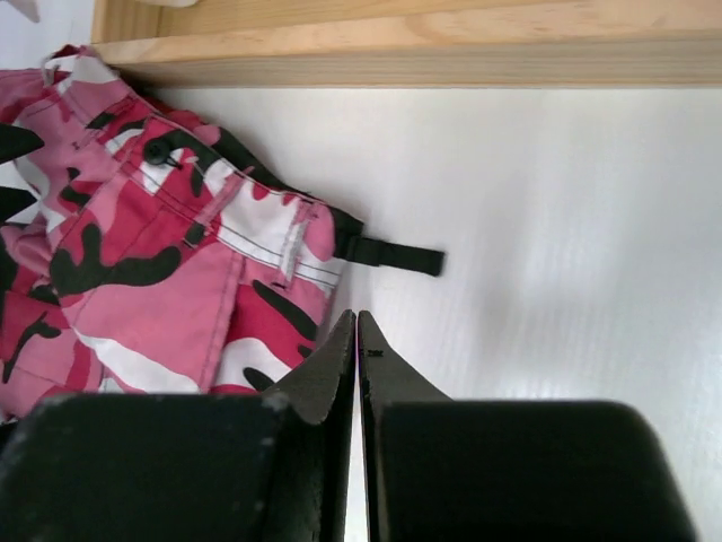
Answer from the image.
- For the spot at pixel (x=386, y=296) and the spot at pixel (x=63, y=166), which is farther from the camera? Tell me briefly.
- The spot at pixel (x=63, y=166) is deeper.
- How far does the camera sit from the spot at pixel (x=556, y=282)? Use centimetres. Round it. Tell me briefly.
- About 23 cm.
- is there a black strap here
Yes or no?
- Yes
